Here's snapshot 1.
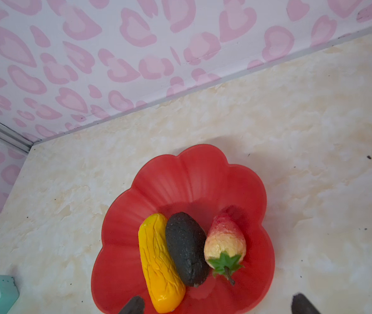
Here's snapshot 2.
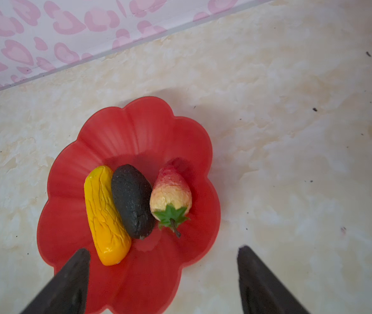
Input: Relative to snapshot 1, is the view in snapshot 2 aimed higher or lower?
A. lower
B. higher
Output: A.
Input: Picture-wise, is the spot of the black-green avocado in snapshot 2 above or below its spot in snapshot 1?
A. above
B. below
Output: A.
